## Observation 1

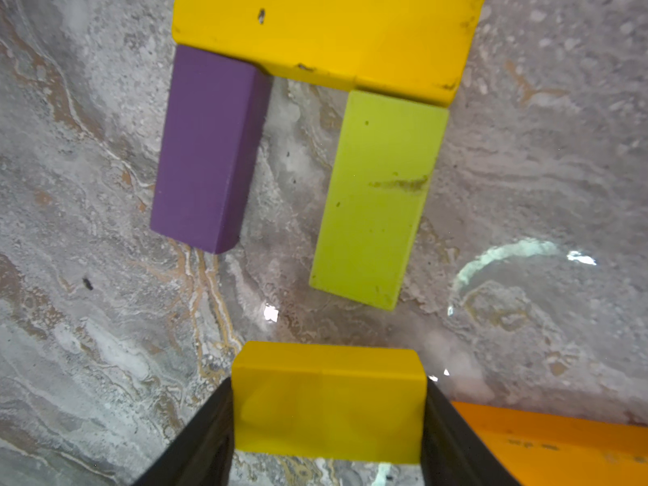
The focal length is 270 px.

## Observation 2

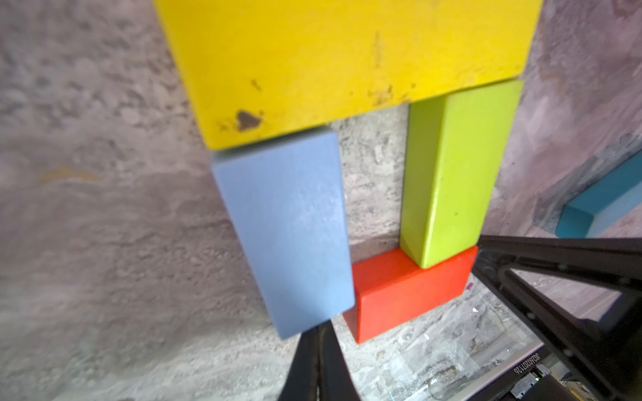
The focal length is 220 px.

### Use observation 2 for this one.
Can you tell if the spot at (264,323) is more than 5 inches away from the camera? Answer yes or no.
no

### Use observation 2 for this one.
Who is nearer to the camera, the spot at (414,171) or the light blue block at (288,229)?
the light blue block at (288,229)

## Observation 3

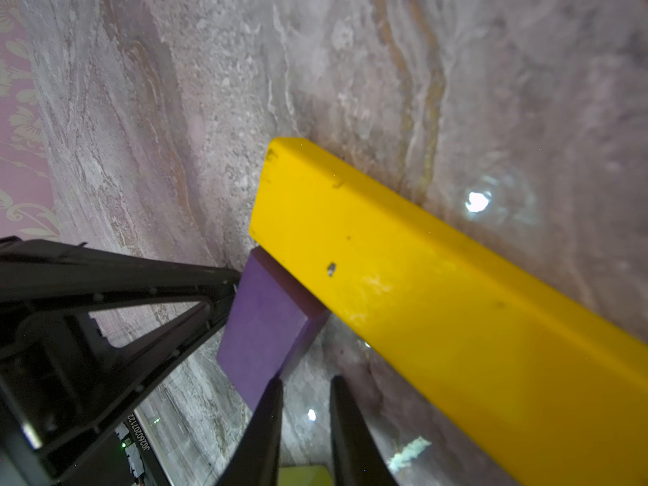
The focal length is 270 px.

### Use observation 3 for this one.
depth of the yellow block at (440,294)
2.1 inches

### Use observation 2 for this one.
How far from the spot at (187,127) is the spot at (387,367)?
6.8 inches

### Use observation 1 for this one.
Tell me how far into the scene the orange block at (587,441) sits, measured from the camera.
3.6 inches

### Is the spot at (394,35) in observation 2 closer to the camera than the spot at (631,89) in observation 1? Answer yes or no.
yes

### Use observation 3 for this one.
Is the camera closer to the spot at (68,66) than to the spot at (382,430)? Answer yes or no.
no

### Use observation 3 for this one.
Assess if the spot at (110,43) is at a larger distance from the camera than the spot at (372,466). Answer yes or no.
yes

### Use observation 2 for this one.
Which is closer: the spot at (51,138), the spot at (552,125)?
the spot at (51,138)

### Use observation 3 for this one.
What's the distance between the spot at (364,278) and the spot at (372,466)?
1.5 inches

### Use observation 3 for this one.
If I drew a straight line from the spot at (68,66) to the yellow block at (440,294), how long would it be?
10.7 inches

